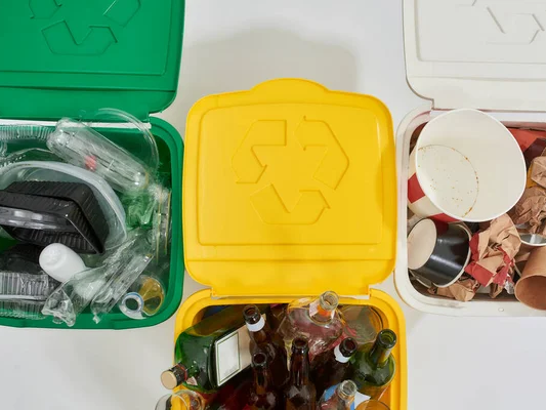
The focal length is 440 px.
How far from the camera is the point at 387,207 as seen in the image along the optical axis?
0.86m

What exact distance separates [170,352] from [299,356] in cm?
39

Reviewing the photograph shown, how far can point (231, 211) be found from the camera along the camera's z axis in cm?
86

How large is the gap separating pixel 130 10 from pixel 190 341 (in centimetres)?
69

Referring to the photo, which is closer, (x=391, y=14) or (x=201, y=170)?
(x=201, y=170)

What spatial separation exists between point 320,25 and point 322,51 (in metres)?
0.08

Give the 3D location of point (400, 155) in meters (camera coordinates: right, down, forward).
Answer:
(0.26, -0.10, 0.90)

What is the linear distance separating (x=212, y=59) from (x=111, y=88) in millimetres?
292

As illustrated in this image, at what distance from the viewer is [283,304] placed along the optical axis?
920mm

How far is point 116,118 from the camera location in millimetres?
931

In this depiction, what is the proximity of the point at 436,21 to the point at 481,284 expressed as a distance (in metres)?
0.55

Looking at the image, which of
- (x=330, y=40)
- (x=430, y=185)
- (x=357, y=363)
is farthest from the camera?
(x=330, y=40)

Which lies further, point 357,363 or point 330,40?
point 330,40

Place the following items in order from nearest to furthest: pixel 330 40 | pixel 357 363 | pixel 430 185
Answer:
pixel 357 363 < pixel 430 185 < pixel 330 40

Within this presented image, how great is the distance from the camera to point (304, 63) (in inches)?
44.0

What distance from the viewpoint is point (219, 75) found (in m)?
1.11

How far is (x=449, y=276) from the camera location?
2.91ft

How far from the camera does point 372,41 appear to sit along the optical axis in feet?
3.71

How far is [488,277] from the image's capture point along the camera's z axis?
877 millimetres

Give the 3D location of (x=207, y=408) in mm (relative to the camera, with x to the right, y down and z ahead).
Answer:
(-117, 364, 783)

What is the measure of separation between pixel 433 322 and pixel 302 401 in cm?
40

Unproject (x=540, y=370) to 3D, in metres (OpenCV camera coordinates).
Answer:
(0.62, 0.38, 1.00)

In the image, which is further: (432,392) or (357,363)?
(432,392)
